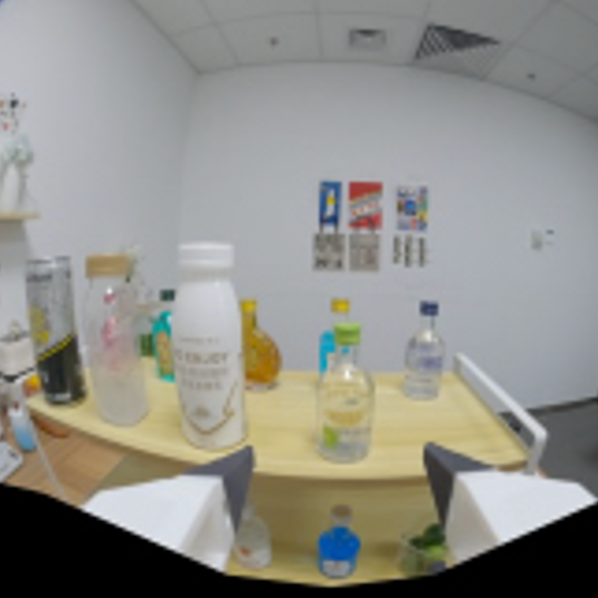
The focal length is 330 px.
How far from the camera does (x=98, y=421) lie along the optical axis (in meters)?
0.235

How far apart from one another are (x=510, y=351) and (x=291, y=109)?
2.247 m

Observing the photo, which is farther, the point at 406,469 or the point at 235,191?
the point at 235,191

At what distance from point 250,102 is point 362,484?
7.499ft

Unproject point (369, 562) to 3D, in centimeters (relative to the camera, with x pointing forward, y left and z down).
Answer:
(25.1, -6.6, 28.1)

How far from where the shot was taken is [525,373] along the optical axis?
1926mm

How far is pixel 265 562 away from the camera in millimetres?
246

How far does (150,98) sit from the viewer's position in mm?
1449

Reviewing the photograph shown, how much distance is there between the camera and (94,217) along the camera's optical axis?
4.018 feet

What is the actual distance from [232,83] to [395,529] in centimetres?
248.0

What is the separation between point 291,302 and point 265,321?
21.0 centimetres

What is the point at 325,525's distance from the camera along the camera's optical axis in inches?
12.49

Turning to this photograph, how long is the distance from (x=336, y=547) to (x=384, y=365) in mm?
1898

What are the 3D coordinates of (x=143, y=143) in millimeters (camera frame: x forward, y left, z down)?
(1501, 889, -855)

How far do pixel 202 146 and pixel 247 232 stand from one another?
2.300ft

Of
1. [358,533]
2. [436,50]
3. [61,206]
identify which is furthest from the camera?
[436,50]

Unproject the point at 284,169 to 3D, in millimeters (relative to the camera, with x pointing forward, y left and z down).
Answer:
(1942, 107, -821)

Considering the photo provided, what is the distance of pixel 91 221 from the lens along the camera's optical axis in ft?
3.941

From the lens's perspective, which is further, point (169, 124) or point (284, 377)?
point (169, 124)

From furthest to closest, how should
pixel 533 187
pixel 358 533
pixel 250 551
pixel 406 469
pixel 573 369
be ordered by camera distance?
1. pixel 573 369
2. pixel 533 187
3. pixel 358 533
4. pixel 250 551
5. pixel 406 469

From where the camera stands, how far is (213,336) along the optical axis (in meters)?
0.207

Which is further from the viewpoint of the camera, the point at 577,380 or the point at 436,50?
the point at 577,380

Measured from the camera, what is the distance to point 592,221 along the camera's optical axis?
1680 millimetres
